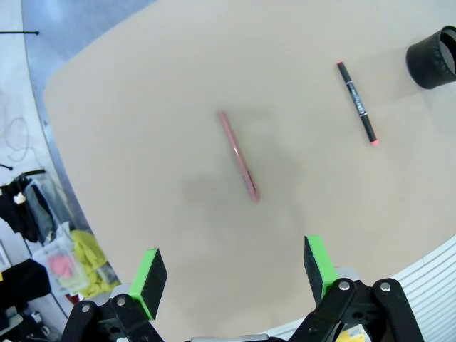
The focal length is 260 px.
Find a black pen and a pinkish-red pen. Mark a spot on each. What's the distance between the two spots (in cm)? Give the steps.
Black pen: pixel (357, 103), depth ≈ 34.5 cm
Pinkish-red pen: pixel (238, 154), depth ≈ 37.8 cm
Difference across the image ≈ 19.4 cm
Depth difference = 37.8 - 34.5 = 3.3 cm
Straight-line distance = √(difference across the image² + depth difference²) = √(19.4² + 3.3²) = 19.7 cm
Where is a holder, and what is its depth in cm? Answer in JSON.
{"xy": [433, 57], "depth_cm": 25.8}
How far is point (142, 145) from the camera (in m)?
0.393
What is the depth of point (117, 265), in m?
0.427
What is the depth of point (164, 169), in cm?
39.5
